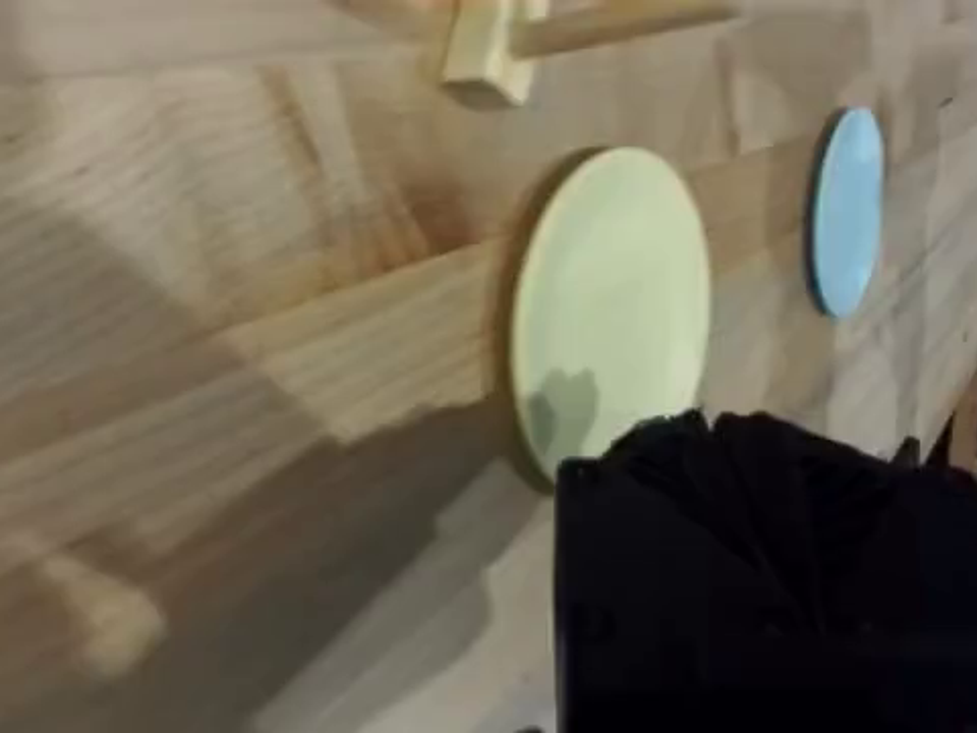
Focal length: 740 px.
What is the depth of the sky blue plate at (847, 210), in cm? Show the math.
Actual span ≈ 11.4 cm
Edges: (843, 108), (843, 316)
Apparent span = 316 - 108 = 208 px
Distance = focal length * actual span / apparent span = 740 * 11.4 / 208 = 40.6 cm
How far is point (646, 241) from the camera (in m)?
0.250
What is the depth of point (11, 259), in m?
0.113
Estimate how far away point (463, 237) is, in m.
0.188
